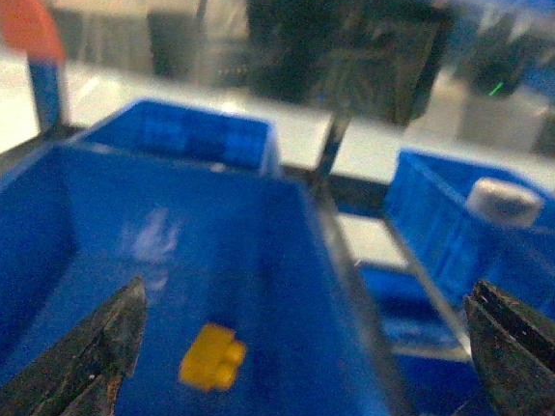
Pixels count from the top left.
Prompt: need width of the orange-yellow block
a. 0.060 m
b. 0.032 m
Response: a. 0.060 m

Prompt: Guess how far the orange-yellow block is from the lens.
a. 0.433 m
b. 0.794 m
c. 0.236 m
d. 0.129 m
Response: a. 0.433 m

